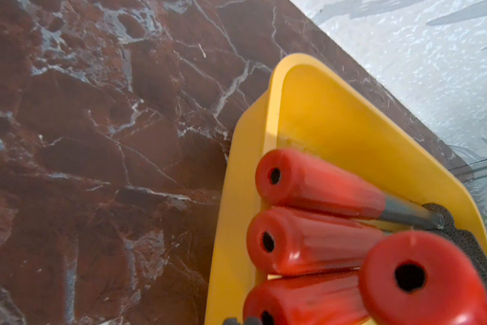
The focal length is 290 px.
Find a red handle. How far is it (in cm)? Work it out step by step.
Pixel: (299, 243)
Edge pixels: (308, 273), (319, 214)
Size in pixels = sqrt((319 - 308)^2 + (273 - 214)^2) = 60 px
Actual size: about 2.4 cm
Distance = focal length * actual size / size in pixels = 290 * 2.4 / 60 = 11.6 cm
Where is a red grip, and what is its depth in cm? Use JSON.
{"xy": [308, 308], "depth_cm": 10.0}
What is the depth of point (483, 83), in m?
0.519
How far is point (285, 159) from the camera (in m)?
0.125
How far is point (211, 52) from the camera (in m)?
0.253
